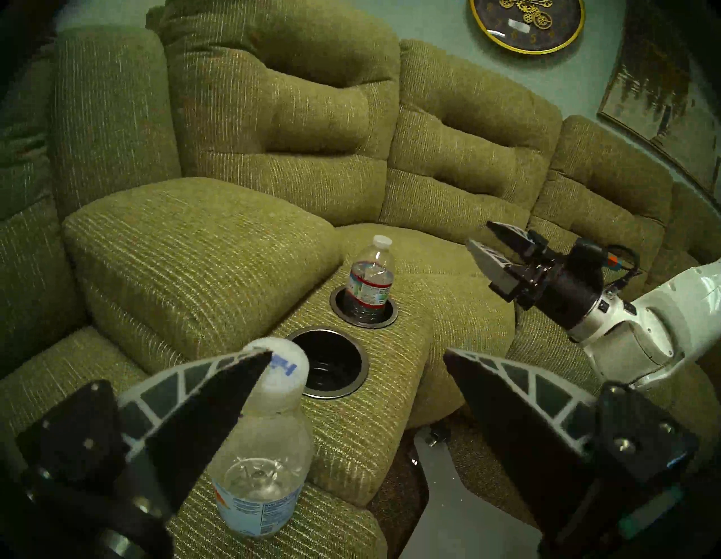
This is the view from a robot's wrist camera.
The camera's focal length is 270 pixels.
Suppose a cable pulls the round gold-rimmed black clock and the bottle seen at (374, 266) toward the lens at the same speed. Does the round gold-rimmed black clock arrive first? no
If this image were mirrored left-to-right, would the bottle seen at (374, 266) then be to the right or left of the round gold-rimmed black clock? right
If you edit the photo so the round gold-rimmed black clock and the bottle seen at (374, 266) trade places, would the bottle seen at (374, 266) then be on the left or right of the round gold-rimmed black clock? right
Treating the picture as a map oriented with north at the top, which is further south: the bottle seen at (374, 266) or the round gold-rimmed black clock? the bottle
If a second camera were placed far out along the first camera's view direction, facing back at it, which object would it see as closer, the round gold-rimmed black clock or the bottle seen at (374, 266)? the round gold-rimmed black clock
